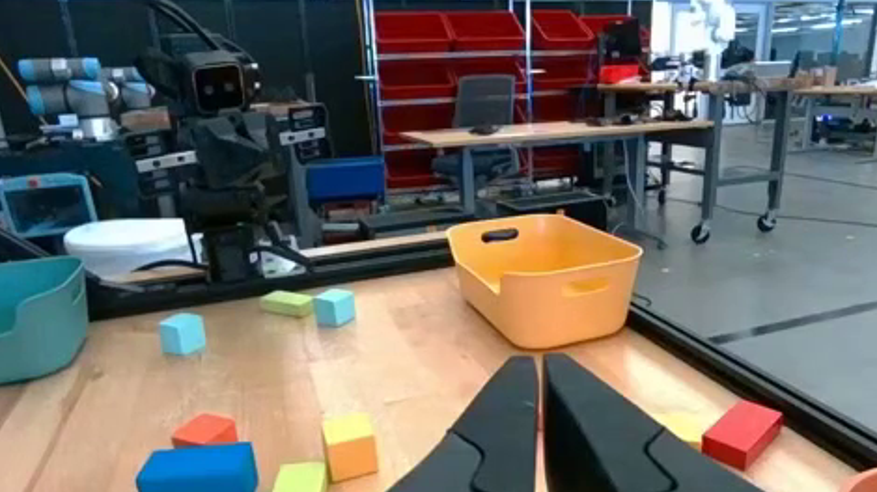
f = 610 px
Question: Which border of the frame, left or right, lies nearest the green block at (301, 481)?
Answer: left

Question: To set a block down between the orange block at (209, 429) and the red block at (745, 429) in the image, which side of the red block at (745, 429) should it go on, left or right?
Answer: left

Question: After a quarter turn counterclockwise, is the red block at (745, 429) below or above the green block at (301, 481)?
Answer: above

